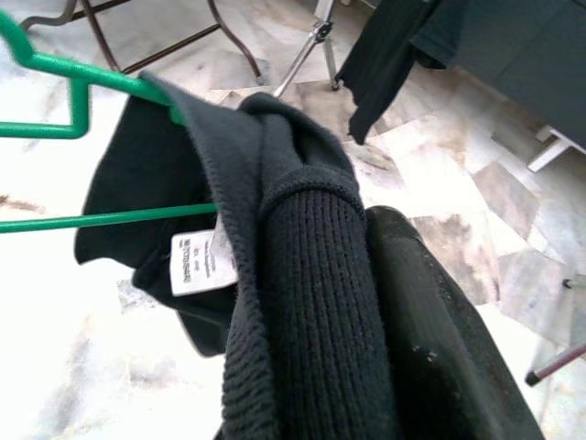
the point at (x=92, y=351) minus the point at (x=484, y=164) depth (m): -0.6
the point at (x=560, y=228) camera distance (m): 1.3
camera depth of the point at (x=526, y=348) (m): 1.0
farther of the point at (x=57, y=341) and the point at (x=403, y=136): point at (x=403, y=136)
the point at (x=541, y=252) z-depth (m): 1.2
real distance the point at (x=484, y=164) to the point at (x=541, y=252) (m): 0.4
